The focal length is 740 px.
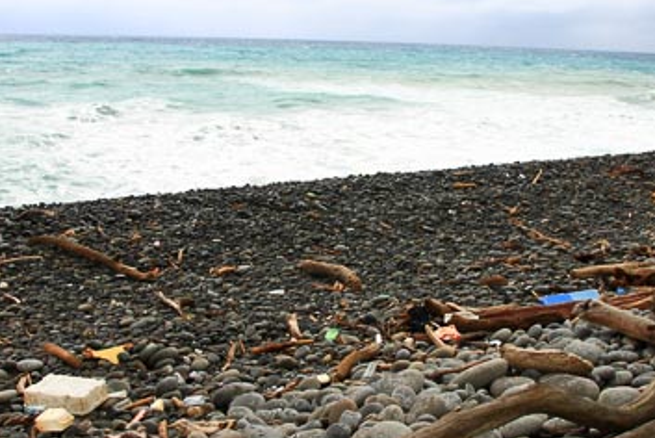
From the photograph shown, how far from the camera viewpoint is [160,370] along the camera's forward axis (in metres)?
4.11

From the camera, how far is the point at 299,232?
663cm

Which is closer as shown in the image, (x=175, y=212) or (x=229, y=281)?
(x=229, y=281)

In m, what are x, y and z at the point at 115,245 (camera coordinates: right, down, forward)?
(-1.73, 0.22, 6.10)

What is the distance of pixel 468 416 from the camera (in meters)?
2.20

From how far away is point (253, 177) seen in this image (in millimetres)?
10901

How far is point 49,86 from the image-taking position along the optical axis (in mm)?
21534

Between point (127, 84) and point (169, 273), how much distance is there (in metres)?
18.5

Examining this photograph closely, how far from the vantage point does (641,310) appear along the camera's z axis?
3.64m

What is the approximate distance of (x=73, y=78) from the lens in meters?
24.0

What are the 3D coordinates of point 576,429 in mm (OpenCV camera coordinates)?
(807, 683, 2378)

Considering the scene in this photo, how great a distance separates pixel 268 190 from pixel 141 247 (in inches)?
80.6

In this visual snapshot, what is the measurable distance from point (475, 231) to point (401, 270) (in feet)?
4.13

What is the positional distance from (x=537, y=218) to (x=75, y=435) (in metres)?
4.94

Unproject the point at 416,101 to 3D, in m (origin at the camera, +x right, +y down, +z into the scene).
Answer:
(2.56, -3.38, 21.29)

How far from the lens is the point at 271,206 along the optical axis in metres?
7.24

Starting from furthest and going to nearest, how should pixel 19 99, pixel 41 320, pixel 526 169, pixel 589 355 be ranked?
pixel 19 99 → pixel 526 169 → pixel 41 320 → pixel 589 355

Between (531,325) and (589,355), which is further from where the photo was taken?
(531,325)

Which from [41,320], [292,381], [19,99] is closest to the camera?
[292,381]

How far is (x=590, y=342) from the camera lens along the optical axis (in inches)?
128

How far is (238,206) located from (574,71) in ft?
129

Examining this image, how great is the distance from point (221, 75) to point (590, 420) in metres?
27.2

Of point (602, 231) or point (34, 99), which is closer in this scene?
point (602, 231)
